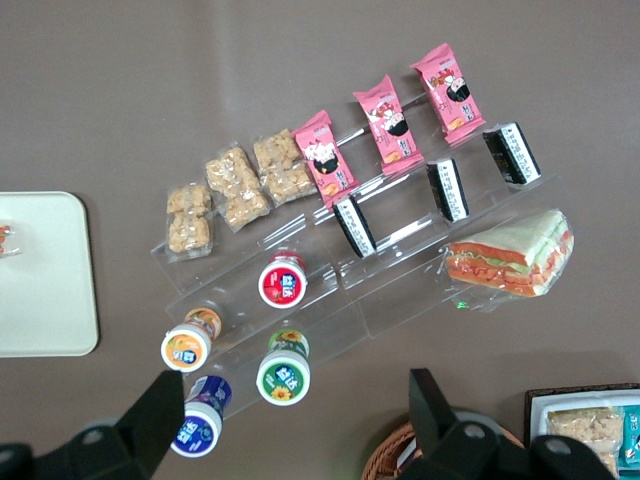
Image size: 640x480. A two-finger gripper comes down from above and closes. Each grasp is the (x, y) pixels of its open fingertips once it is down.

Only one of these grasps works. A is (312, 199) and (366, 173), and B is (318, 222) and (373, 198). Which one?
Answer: B

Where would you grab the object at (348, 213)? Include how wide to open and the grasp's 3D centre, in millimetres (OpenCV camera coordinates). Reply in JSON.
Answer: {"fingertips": [[335, 233], [371, 215]], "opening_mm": 51, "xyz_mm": [37, -20, 490]}

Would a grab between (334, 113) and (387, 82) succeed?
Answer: No

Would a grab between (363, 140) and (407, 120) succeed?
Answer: Yes

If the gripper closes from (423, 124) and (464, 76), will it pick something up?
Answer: Yes

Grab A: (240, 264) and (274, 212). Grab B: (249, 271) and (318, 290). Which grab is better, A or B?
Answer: B

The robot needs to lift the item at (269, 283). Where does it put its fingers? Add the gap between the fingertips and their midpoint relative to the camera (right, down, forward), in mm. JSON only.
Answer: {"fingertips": [[255, 268], [313, 288]], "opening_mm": 75, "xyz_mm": [-49, 47, 474]}

